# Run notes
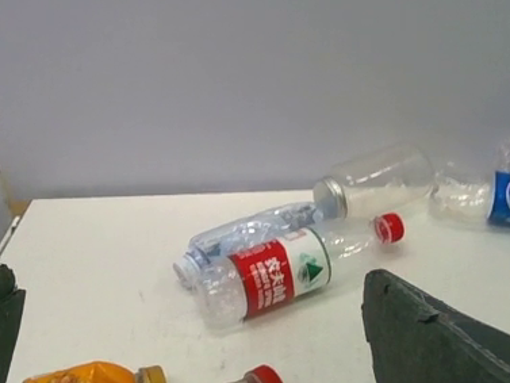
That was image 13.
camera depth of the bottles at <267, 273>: 55.4 cm
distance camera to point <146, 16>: 65.3 cm
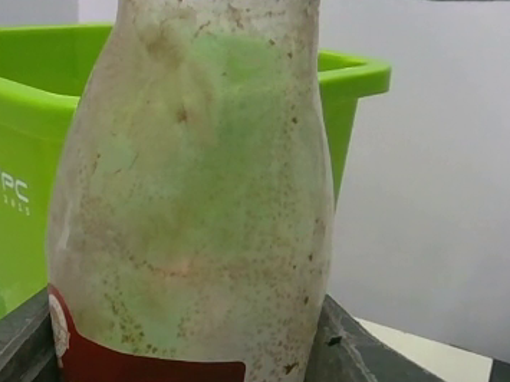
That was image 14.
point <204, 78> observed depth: 9.5 cm
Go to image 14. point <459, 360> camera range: 79.0 cm
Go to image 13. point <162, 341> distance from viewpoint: 56.4 cm
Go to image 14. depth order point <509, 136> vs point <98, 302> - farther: point <509, 136>
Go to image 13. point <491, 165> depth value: 73.0 cm
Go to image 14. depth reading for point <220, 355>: 10.3 cm
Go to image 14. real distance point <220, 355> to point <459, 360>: 75.9 cm
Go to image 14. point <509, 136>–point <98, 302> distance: 76.6 cm
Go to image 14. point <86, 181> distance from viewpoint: 10.0 cm
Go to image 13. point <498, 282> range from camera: 60.4 cm
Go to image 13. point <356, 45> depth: 66.4 cm
